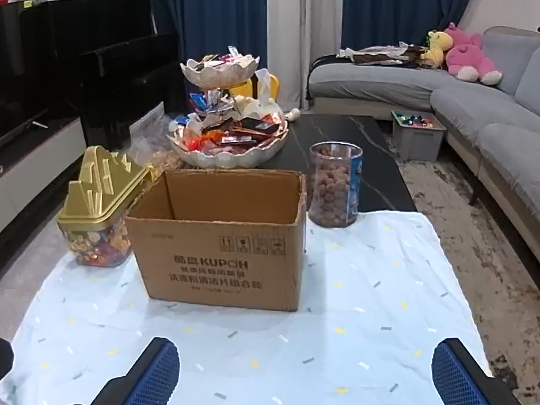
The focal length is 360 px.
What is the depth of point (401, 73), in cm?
202.2
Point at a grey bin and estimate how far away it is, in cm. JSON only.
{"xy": [417, 144], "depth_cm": 186.1}
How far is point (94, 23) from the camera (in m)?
1.702
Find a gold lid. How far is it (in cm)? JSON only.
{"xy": [106, 185], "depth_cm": 55.6}
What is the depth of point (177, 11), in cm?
230.1
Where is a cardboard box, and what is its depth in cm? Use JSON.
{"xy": [212, 237], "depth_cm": 42.7}
